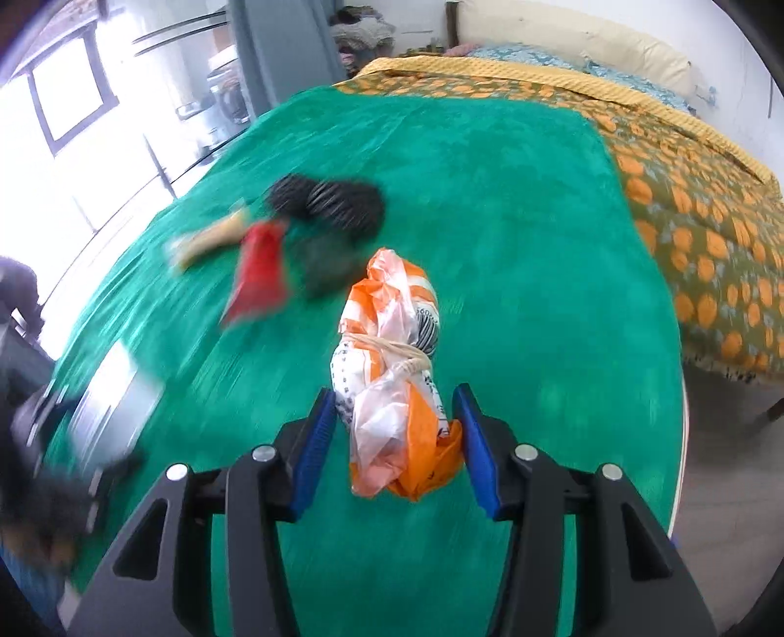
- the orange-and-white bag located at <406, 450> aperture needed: 1.5 inches
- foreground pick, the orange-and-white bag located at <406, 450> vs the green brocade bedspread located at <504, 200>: The orange-and-white bag
